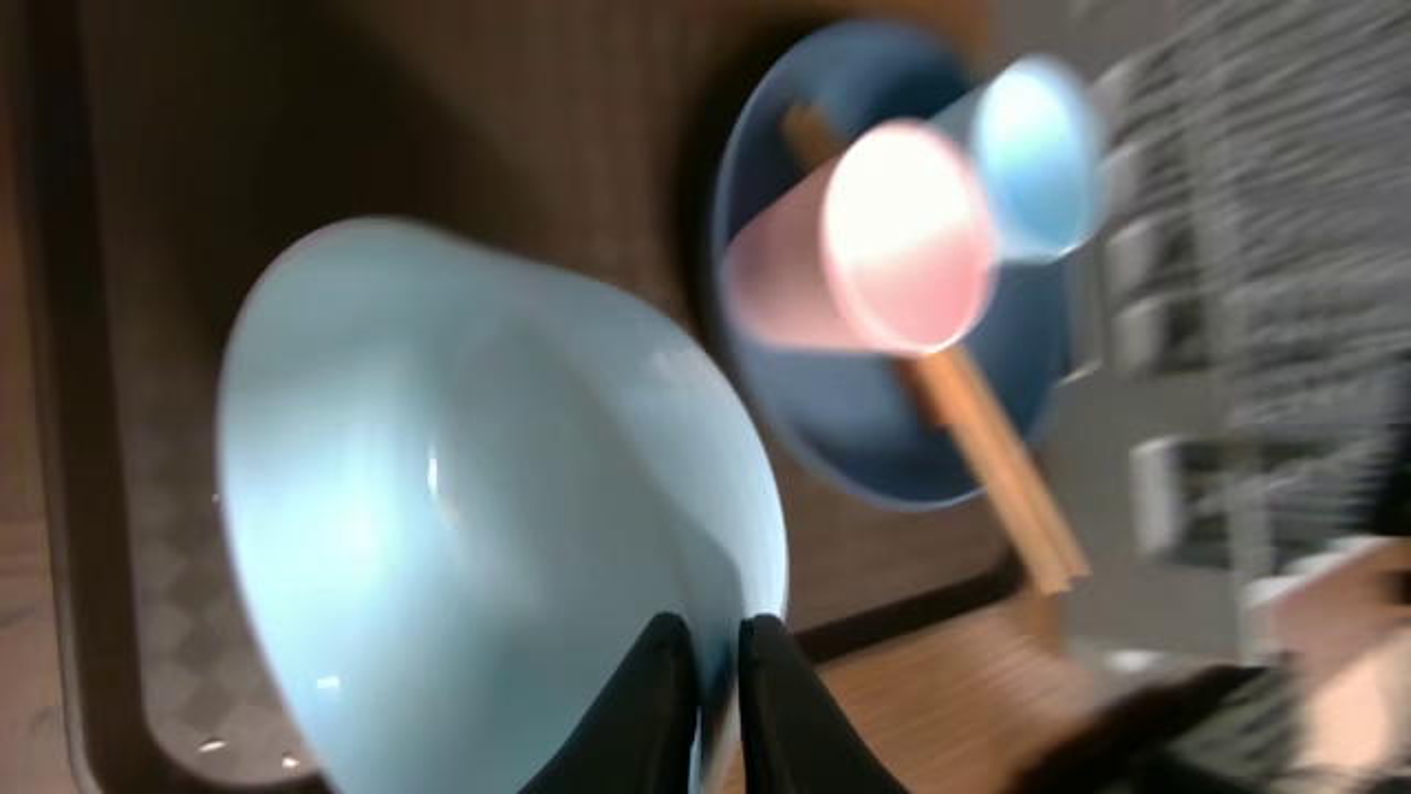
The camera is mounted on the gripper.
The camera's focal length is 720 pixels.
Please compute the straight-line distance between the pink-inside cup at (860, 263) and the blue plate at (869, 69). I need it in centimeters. roughly 12.8 centimeters
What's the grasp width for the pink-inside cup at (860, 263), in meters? roughly 0.097 meters
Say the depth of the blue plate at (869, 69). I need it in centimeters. roughly 31.4 centimeters
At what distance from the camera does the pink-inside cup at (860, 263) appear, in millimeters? roughly 237 millimeters
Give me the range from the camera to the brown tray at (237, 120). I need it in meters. roughly 0.222 meters
